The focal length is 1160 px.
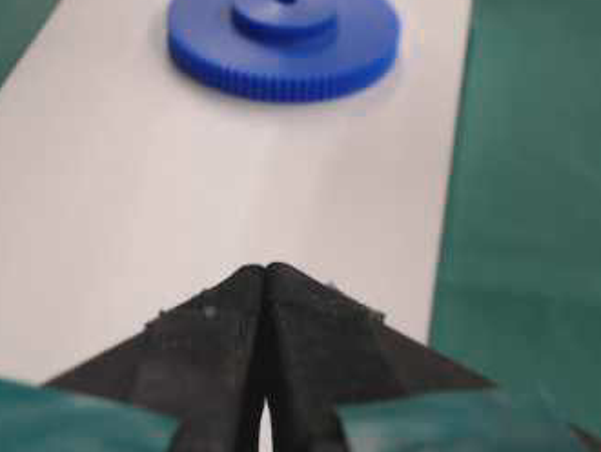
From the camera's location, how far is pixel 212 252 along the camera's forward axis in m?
0.449

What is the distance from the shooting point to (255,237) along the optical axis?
45.9 cm

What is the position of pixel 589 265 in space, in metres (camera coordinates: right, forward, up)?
(0.113, 0.464, -0.016)

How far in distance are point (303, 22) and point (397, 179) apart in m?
0.103

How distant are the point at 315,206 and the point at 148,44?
0.147 m

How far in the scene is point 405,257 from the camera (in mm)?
455

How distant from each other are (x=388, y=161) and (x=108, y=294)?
14.6 cm

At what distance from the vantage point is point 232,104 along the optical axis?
534 millimetres

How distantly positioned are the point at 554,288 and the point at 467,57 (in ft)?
0.566

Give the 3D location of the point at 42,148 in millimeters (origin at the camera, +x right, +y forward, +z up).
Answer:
(-111, 494, 33)

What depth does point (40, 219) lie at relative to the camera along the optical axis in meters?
0.457

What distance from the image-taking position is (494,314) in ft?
1.430

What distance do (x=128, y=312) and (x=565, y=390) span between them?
158 millimetres

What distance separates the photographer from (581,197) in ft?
1.636

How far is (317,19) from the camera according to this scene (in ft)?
1.822

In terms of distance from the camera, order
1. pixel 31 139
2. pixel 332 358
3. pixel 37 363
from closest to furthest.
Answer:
pixel 332 358, pixel 37 363, pixel 31 139

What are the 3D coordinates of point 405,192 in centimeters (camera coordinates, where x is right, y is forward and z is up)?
(4.4, 48.9, 1.4)

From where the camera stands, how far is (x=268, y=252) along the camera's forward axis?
452mm

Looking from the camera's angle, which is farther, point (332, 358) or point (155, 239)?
point (155, 239)

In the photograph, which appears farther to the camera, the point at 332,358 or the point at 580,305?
the point at 580,305

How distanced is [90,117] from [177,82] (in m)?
0.050

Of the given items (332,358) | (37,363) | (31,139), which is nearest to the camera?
(332,358)

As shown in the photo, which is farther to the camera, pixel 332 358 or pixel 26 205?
pixel 26 205
